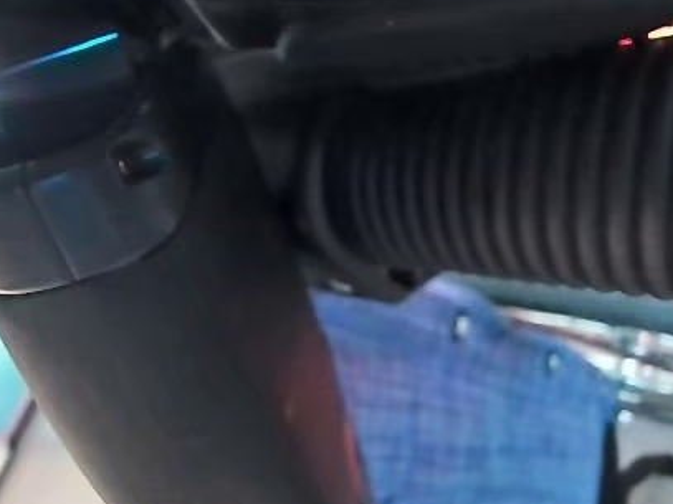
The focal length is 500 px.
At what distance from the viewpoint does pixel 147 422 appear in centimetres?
6.6

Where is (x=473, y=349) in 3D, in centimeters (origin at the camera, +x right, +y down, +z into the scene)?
(6.8, 4.9, 25.3)

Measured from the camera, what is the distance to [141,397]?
6.5 centimetres

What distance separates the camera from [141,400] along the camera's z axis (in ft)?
0.212

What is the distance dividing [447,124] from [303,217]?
0.023m

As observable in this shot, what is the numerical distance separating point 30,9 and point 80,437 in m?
0.054

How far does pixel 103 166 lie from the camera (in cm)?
5.3

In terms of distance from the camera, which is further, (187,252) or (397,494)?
(397,494)

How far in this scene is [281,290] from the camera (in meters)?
0.070

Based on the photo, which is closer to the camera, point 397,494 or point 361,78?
point 361,78

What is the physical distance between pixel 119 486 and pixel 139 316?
28 millimetres

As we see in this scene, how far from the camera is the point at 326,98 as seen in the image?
0.230 feet

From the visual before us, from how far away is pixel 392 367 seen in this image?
0.678ft

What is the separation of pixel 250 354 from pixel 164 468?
2.1cm

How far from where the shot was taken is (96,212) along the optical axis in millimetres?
54

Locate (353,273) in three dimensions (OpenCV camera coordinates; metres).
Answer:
(0.002, 0.003, 0.075)

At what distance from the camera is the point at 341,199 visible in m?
0.070

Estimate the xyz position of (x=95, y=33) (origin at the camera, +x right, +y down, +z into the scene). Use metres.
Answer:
(-0.027, -0.025, 0.055)

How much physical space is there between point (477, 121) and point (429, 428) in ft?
0.618

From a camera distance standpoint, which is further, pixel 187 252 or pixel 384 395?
pixel 384 395

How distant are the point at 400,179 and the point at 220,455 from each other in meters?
0.046
